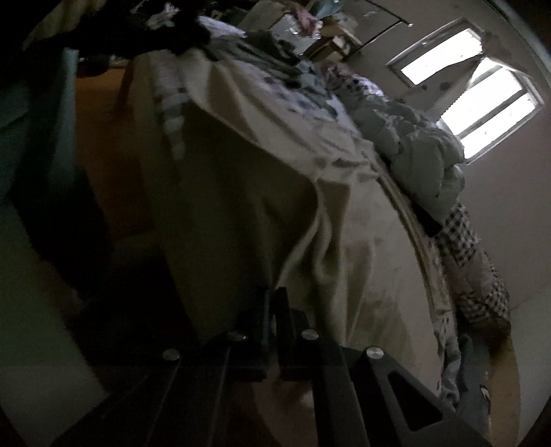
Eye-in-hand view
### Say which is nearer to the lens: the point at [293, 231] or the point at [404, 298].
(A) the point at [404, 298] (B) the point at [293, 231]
(B) the point at [293, 231]

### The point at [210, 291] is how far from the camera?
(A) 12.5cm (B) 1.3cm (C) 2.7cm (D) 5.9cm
(A) 12.5cm

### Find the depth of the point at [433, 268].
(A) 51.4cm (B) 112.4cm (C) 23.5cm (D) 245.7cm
(A) 51.4cm

